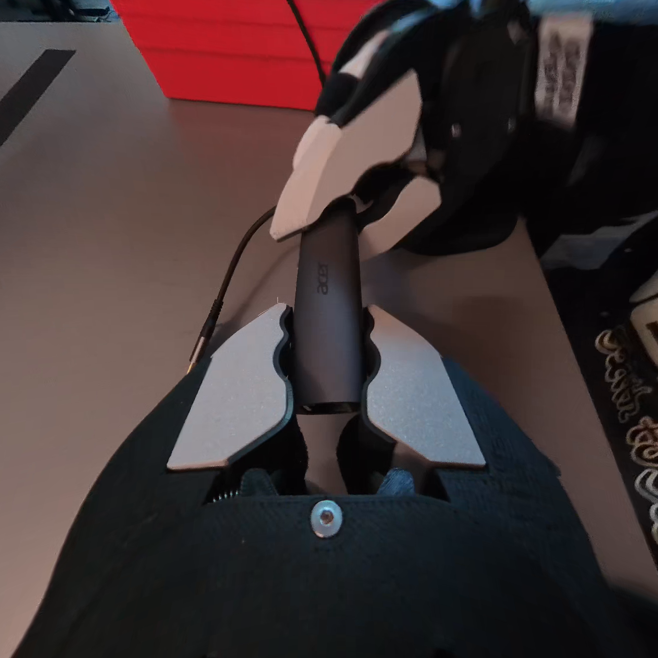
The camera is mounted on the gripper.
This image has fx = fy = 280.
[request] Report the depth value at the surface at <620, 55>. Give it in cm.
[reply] 9.8
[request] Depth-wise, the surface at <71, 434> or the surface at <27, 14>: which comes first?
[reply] surface at <71, 434>
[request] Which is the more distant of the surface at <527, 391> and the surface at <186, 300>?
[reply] surface at <186, 300>
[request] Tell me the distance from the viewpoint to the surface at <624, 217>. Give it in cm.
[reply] 28.6
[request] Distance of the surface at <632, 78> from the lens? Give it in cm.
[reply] 9.7
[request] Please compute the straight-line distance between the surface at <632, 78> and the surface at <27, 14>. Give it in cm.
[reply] 385.6
